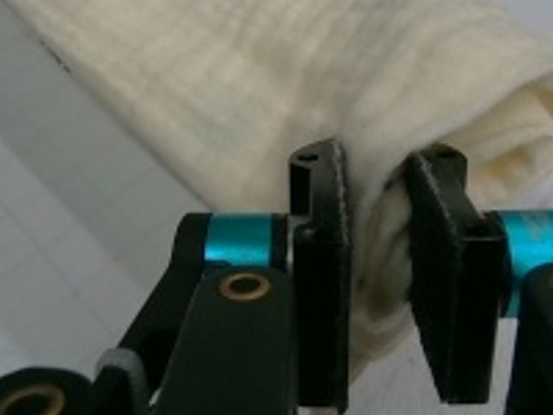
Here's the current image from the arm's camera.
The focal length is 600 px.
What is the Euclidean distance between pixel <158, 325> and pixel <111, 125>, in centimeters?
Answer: The distance is about 15 cm.
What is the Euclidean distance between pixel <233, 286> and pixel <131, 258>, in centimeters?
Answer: The distance is about 11 cm.
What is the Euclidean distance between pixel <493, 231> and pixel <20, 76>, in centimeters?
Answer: The distance is about 20 cm.
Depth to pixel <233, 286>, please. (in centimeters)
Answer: Depth: 7 cm.
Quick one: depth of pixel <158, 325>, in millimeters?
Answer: Roughly 70 mm.
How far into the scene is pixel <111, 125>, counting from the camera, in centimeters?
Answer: Looks like 21 cm.
